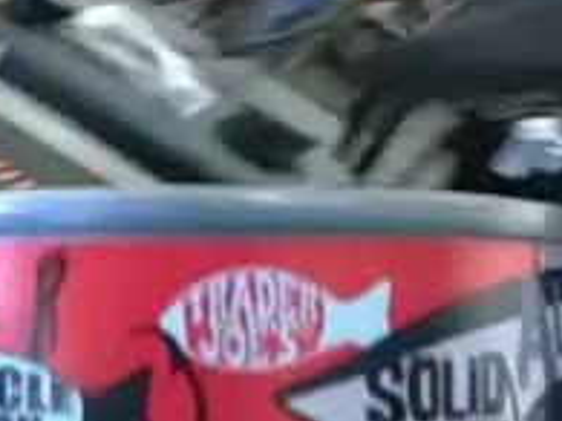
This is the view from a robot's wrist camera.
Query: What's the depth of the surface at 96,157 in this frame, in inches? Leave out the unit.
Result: 43.3
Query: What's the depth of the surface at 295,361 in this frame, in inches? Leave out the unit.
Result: 2.8
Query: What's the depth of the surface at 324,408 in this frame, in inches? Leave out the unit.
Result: 2.8
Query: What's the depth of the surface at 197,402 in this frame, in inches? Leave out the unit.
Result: 2.7
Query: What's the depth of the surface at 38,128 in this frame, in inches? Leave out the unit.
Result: 43.5
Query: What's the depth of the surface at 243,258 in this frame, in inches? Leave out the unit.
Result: 2.7
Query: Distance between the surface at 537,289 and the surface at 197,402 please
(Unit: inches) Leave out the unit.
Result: 1.3
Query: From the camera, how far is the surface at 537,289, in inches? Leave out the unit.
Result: 3.3
